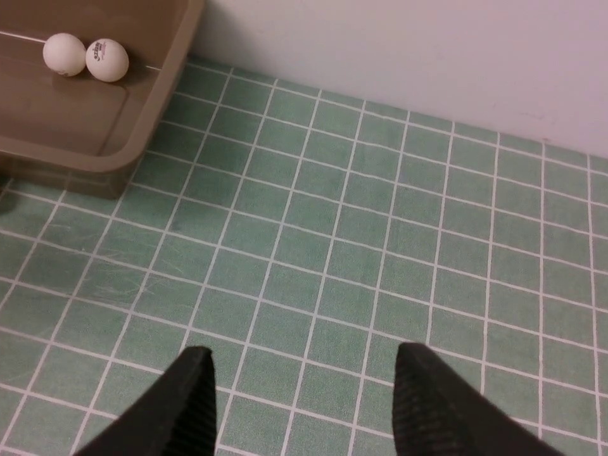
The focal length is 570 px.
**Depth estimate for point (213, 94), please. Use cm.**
About 60.0 cm.

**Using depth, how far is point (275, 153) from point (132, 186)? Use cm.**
My estimate is 14.2 cm.

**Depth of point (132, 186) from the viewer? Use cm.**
52.6 cm.

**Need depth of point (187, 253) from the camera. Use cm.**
Its depth is about 49.9 cm.

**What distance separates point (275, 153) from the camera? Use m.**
Looks like 0.571 m.

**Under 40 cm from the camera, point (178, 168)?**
no

